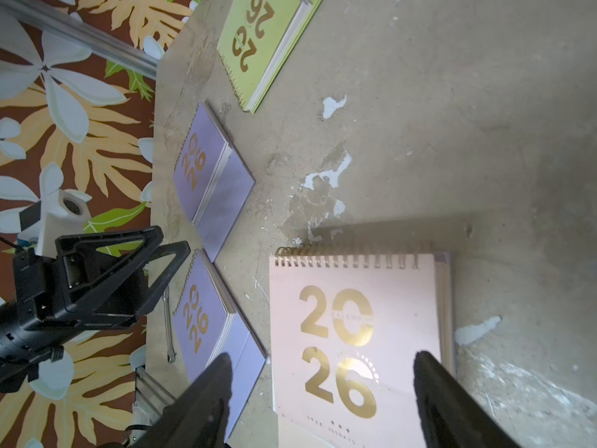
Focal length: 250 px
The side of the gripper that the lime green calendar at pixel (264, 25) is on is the left.
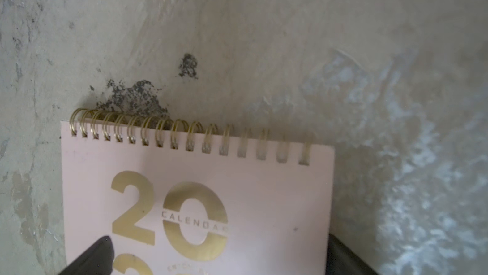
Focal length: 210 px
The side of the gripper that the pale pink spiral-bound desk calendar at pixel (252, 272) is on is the right.
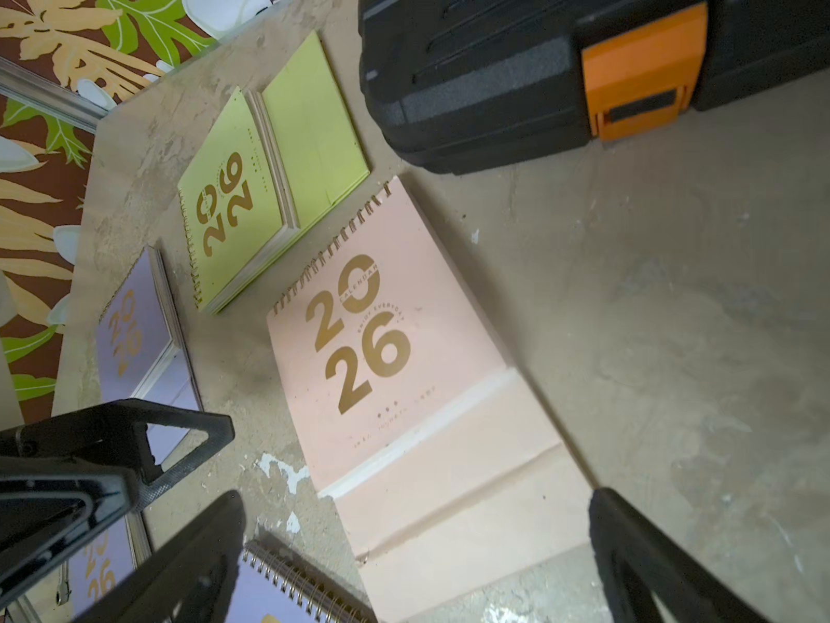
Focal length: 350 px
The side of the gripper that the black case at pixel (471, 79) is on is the right.
